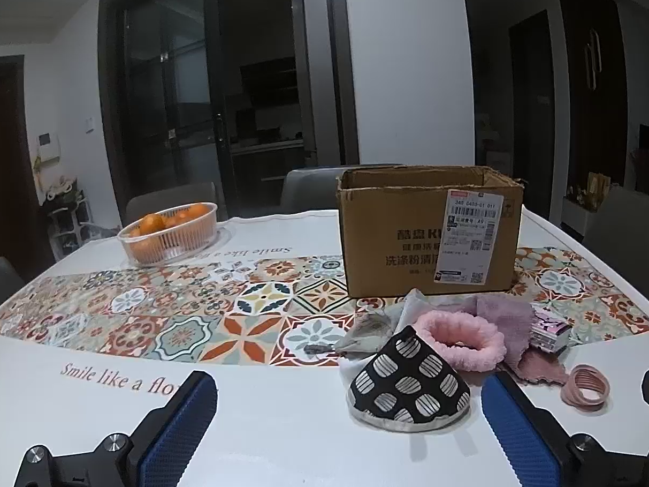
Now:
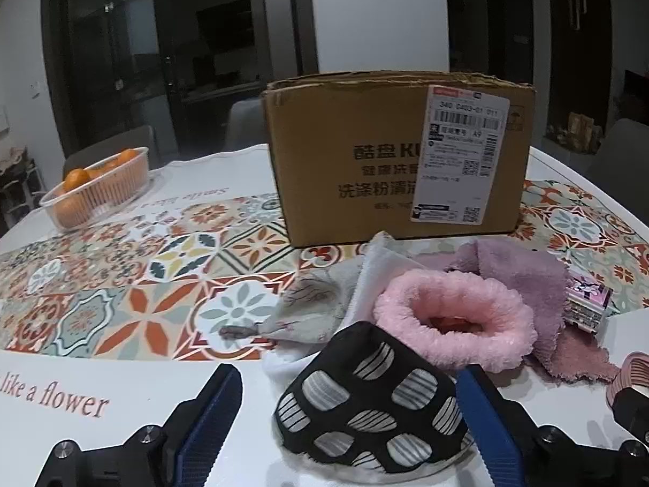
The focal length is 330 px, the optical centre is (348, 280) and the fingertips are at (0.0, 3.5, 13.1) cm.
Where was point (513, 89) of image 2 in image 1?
[506, 188]
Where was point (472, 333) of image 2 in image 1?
[466, 347]
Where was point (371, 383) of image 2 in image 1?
[409, 360]
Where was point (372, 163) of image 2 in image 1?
[409, 242]
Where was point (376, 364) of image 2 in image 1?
[412, 349]
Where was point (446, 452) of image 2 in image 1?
[448, 409]
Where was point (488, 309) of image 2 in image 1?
[476, 334]
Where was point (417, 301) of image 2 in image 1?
[434, 329]
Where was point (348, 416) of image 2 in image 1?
[395, 380]
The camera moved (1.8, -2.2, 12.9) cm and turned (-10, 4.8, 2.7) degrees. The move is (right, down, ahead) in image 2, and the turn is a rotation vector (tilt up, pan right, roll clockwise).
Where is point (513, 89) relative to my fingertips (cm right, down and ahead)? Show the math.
Match in image 1: (506, 188)
Lens distortion: too large to triangulate
Depth by eye ~ 21.4 cm
Right of the camera ~ 13.6 cm
Down from the camera ~ -15.8 cm
Offset = (right, down, depth) - fingertips = (13.6, -15.8, 21.4) - (0.0, 3.5, 13.1) = (13.6, -19.3, 8.3) cm
Between the fingers? no
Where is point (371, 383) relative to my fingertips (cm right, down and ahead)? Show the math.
Match in image 1: (409, 360)
Lens distortion: small
With the camera's turn undone = (409, 360) rotated by (10, -4.8, -2.7) degrees = (382, 298)
Disparity in y = 298 - 383 = -85 px
Pixels from centre = 298 - 280 = 18 px
Depth = (focal length * move down - pixels from centre * move ahead) / disparity = (330 * (-2.2) - 18 * 12.9) / (-85) = (-726 - 232.2) / (-85) = -958.2 / (-85) = 11.3 cm
Right of the camera ~ 0.8 cm
Down from the camera ~ 3.7 cm
Offset = (right, down, depth) - fingertips = (0.8, 3.7, 11.3) - (0.0, 3.5, 13.1) = (0.8, 0.2, -1.8) cm
Between the fingers? yes
